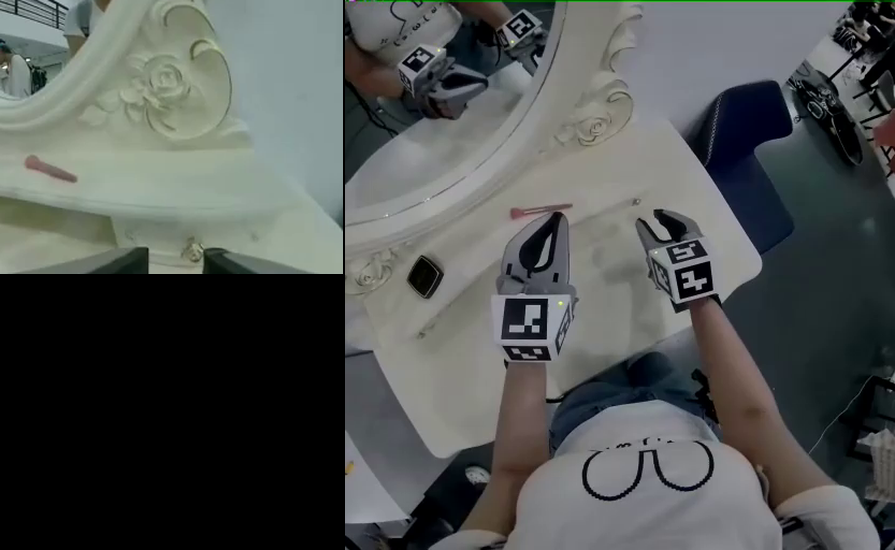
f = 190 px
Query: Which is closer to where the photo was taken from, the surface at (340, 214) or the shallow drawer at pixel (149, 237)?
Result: the shallow drawer at pixel (149, 237)
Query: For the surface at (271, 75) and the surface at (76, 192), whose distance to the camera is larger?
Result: the surface at (271, 75)
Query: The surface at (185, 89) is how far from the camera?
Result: 9.0 inches
